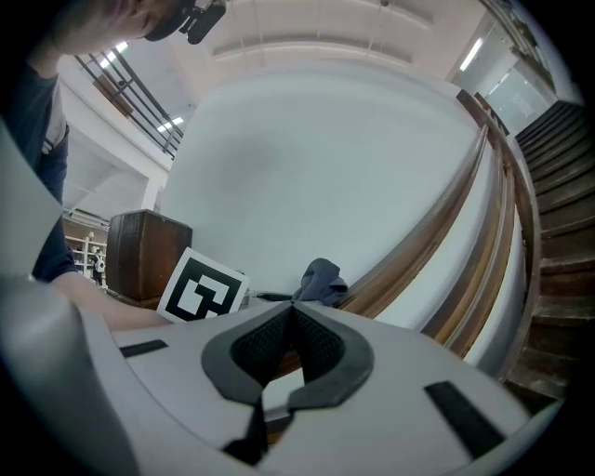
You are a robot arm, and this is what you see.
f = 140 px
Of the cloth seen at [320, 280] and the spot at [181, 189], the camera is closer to the cloth seen at [320, 280].
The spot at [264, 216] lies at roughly 30.7cm from the camera.
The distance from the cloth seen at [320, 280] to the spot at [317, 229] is 12.9cm.
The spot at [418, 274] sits 27.2cm from the camera.
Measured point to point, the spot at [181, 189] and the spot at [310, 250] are 39.7cm apart.
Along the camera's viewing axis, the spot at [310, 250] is 29.2cm out.
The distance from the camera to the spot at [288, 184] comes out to 32.0cm.
